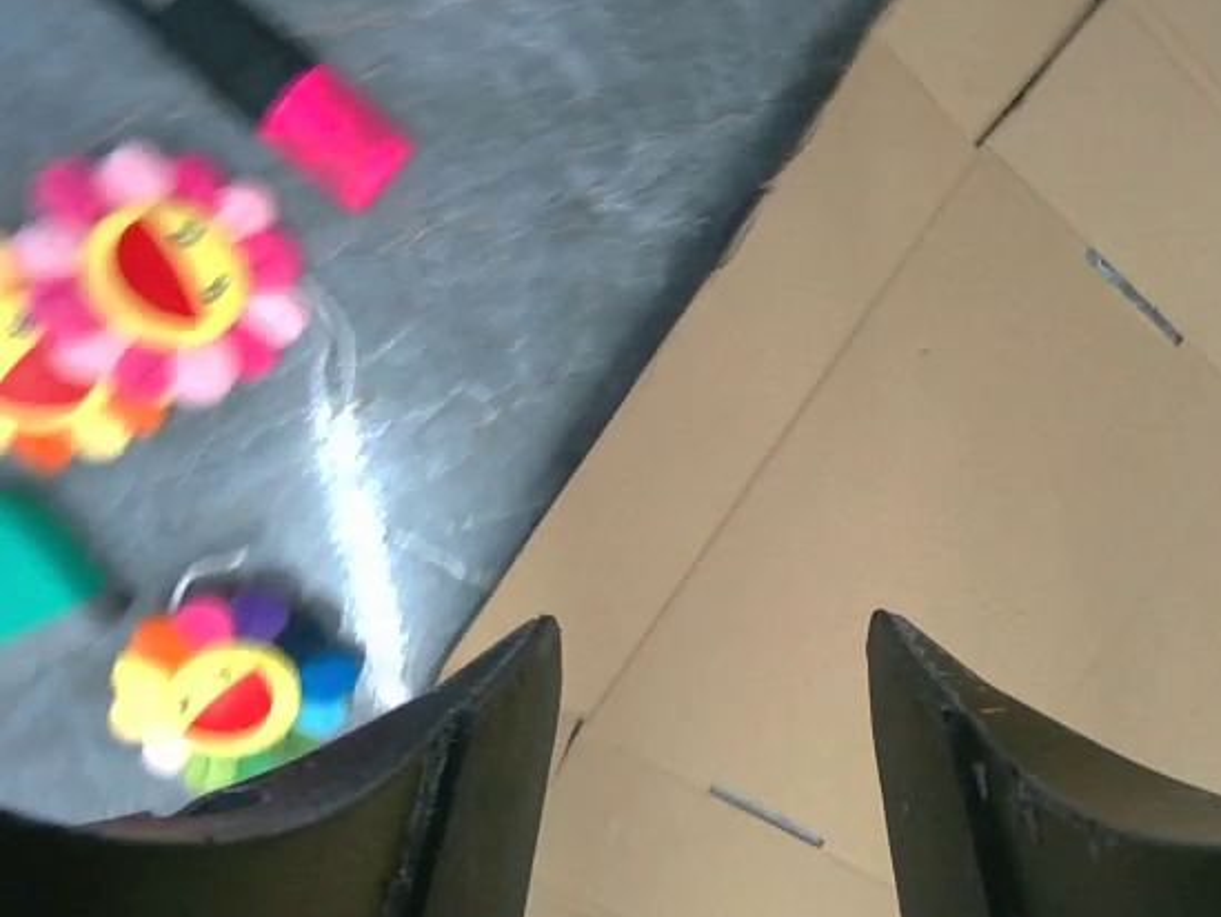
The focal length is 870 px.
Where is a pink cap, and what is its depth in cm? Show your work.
Position in the image: (318, 125)
Endpoints: (306, 173), (365, 101)
Span in the image = √((365 - 306)² + (173 - 101)²) = 93 px
Physical span ≈ 2.7 cm
Depth = focal length × physical span / span in the image = 870 × 2.7 / 93 = 25.3 cm
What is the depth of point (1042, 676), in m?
0.376
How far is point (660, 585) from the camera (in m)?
0.324
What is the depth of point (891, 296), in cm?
31.9
